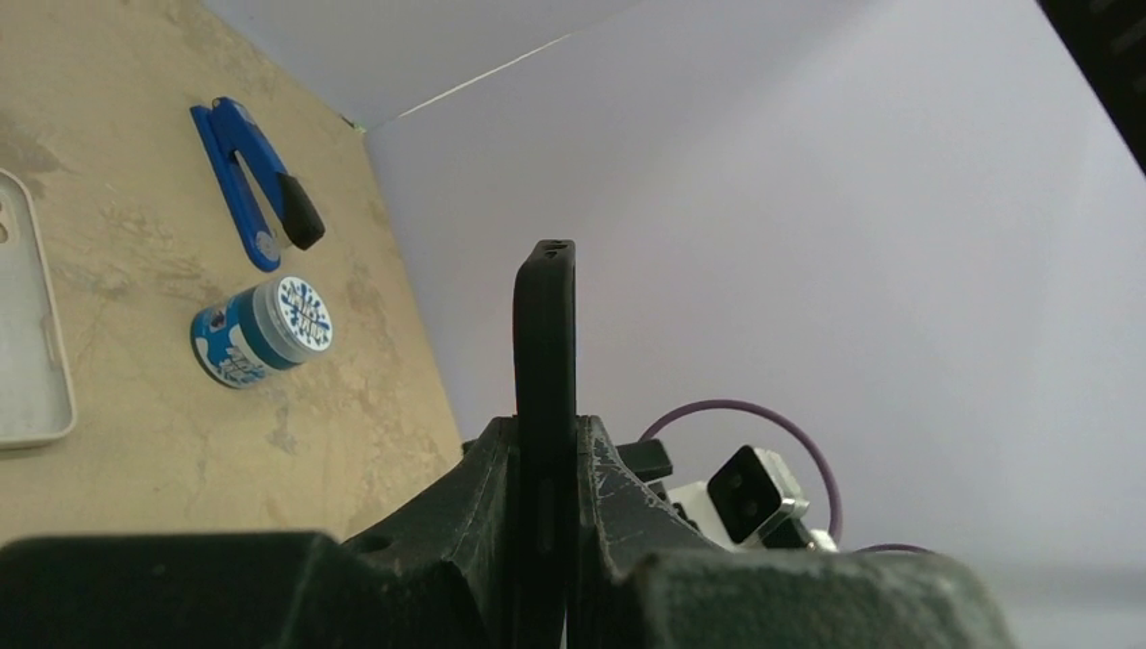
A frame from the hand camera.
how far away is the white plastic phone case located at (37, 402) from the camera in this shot 28.4cm
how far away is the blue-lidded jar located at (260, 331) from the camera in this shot 38.9cm
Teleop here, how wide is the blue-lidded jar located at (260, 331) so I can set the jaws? 6.0cm
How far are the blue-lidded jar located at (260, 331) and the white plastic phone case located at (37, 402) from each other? 12.2cm
